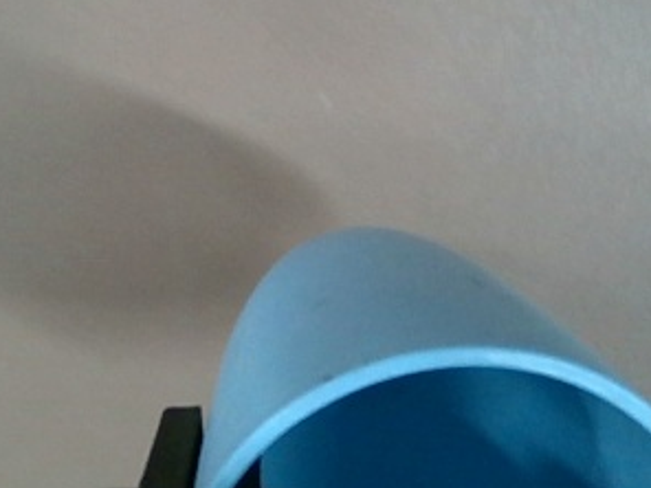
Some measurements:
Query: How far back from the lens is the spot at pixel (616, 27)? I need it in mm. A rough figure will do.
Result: 254 mm.
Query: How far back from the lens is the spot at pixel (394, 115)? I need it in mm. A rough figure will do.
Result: 255 mm.
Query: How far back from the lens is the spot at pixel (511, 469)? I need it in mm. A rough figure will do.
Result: 190 mm.
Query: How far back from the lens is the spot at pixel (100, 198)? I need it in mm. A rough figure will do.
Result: 253 mm.
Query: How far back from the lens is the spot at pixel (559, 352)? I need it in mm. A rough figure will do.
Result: 126 mm.
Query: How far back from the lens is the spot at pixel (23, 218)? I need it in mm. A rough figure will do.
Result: 252 mm.
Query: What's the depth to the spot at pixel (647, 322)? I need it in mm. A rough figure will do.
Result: 283 mm.
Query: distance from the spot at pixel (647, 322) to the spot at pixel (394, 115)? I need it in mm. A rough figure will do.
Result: 107 mm.
